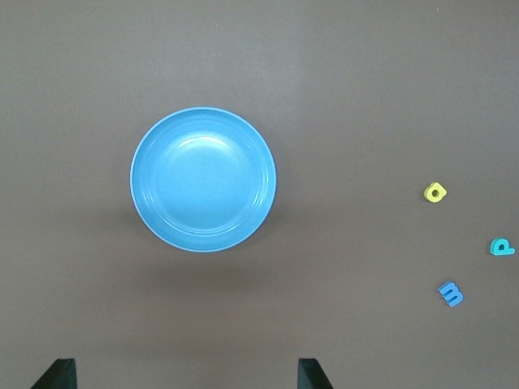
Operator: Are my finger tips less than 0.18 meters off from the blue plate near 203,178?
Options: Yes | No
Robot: No
